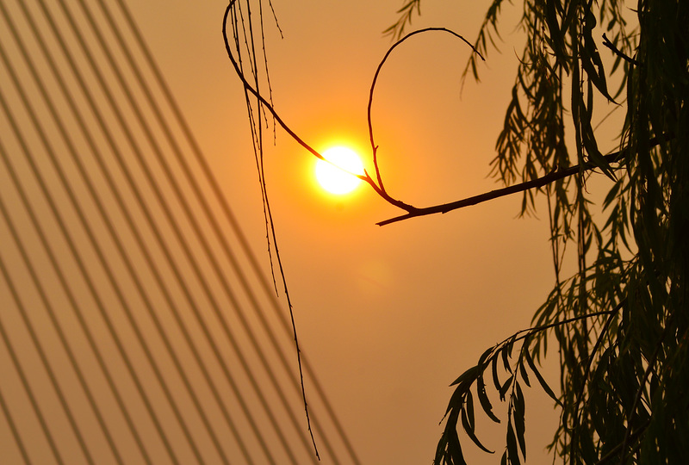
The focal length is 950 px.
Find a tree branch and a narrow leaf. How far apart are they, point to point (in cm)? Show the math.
Tree branch: at (504, 191), depth ≈ 139.7 cm
Narrow leaf: at (541, 378), depth ≈ 167.3 cm
Offset in the image plane ≈ 33.7 cm
Depth offset = 167.3 - 139.7 = 27.6 cm
Straight-line distance = √(offset in the image plane² + depth offset²) = √(33.7² + 27.6²) = 43.6 cm
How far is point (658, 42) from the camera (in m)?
1.271
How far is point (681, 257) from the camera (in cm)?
135.6
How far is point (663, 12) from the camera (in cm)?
125.3
